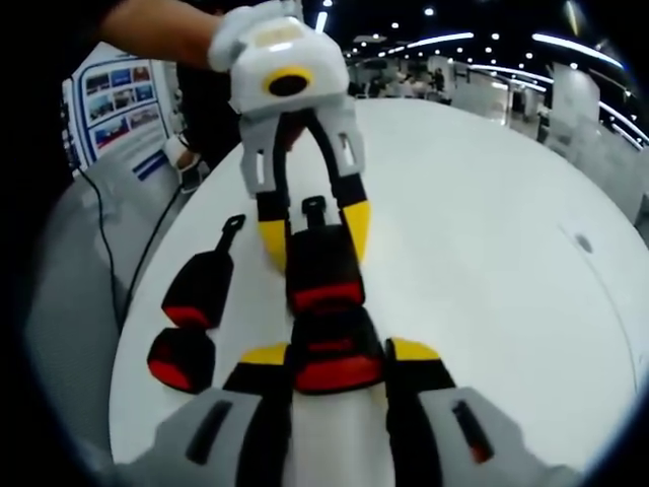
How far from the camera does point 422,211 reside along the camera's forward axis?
22.1cm

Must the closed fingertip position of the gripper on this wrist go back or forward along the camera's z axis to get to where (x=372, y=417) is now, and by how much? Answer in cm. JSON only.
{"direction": "back", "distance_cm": 3.1}

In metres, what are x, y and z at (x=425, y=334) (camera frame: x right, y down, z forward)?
(0.064, 0.058, 0.127)

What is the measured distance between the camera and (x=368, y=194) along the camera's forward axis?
0.258 meters

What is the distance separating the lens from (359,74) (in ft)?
12.446

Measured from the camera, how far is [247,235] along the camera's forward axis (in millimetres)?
228

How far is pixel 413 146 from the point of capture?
0.380 metres

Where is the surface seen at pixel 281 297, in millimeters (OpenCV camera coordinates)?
(-39, 39, 164)

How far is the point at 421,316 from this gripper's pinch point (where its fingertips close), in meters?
0.063

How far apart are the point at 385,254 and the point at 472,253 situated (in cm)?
8.5

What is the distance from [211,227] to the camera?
254mm

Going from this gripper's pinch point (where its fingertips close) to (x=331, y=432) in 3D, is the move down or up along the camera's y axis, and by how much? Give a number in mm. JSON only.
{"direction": "down", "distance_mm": 44}

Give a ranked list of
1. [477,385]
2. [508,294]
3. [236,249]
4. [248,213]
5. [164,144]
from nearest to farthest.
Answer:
[477,385], [508,294], [236,249], [248,213], [164,144]

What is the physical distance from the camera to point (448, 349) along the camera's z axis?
116 millimetres

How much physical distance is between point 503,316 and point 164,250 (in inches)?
15.35

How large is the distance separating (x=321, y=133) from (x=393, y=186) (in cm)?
15.4

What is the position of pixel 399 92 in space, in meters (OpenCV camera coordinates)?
(1.574, -3.616, 3.810)

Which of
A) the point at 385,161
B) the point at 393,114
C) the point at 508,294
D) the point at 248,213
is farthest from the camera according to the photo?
the point at 393,114

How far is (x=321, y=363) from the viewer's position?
97mm

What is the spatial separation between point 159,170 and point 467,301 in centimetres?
232.1

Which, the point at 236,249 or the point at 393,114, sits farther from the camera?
the point at 393,114

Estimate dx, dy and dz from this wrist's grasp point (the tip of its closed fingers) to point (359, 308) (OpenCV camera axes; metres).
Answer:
(0.014, -0.025, 0.002)

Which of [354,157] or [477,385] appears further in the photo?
[354,157]

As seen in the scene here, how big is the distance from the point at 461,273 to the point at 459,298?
0.026 m

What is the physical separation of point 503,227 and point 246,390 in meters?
0.272

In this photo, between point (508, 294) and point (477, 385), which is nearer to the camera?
point (477, 385)

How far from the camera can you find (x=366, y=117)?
2.124 feet
